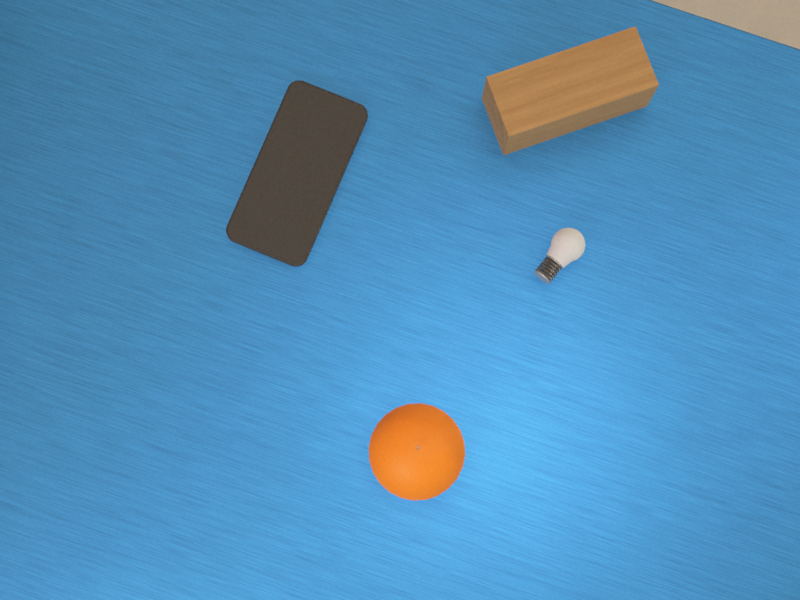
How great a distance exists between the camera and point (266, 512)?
4.047ft

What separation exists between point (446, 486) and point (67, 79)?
0.460 meters

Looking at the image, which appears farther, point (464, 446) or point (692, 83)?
point (692, 83)

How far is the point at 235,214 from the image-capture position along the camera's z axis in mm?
1266

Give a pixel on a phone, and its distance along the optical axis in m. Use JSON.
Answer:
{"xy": [297, 173], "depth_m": 1.273}

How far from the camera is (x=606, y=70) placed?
48.82 inches

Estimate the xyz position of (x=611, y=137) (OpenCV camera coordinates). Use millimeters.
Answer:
(174, -134, 1290)

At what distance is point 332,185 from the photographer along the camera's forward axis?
4.171 feet

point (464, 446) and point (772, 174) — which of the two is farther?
point (772, 174)

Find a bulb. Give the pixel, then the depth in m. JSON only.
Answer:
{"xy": [561, 253], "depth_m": 1.248}

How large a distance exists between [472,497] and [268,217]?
0.278 metres

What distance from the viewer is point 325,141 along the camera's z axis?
4.192 feet

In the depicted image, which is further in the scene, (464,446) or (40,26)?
(40,26)

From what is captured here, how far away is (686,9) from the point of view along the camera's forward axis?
6.807 ft

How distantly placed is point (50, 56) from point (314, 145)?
0.233m

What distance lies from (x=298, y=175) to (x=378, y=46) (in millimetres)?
130

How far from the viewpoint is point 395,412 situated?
119.7cm

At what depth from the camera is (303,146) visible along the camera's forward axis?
127.7cm

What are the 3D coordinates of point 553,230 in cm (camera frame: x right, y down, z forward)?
(12.5, -5.7, 127.6)
